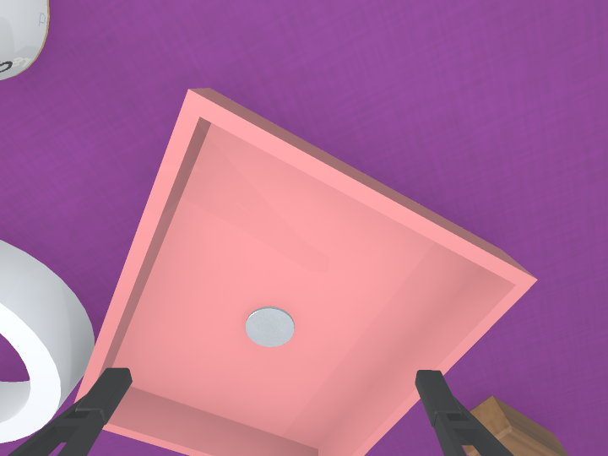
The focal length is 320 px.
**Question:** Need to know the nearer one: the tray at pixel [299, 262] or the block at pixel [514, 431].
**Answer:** tray

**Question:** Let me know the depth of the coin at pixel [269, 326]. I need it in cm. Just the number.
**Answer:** 14.5

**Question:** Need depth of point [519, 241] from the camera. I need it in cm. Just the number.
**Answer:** 13.4

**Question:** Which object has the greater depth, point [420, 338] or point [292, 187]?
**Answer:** point [420, 338]

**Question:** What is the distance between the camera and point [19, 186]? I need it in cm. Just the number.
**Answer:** 12.2

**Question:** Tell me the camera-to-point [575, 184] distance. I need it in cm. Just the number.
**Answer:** 12.4

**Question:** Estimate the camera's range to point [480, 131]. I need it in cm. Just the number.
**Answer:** 11.6

